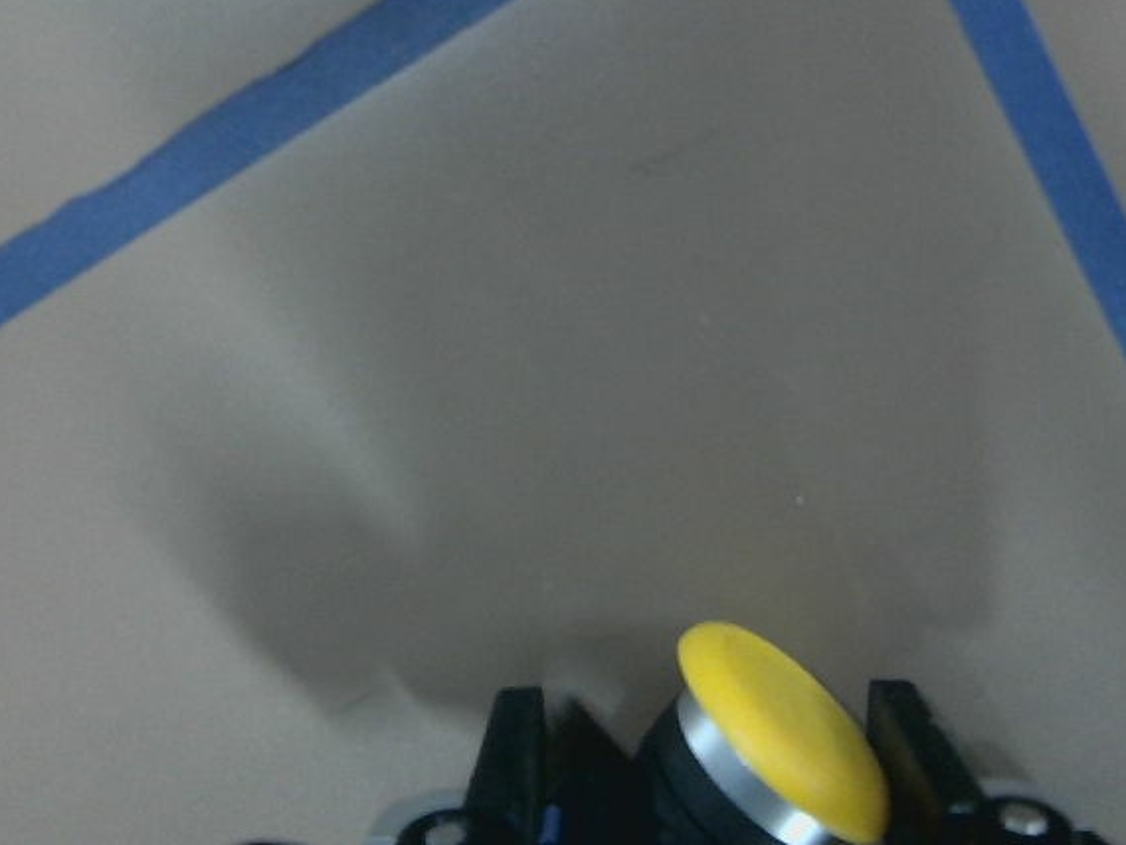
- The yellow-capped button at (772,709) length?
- 1.6 inches
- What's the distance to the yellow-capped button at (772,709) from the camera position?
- 5.1 inches
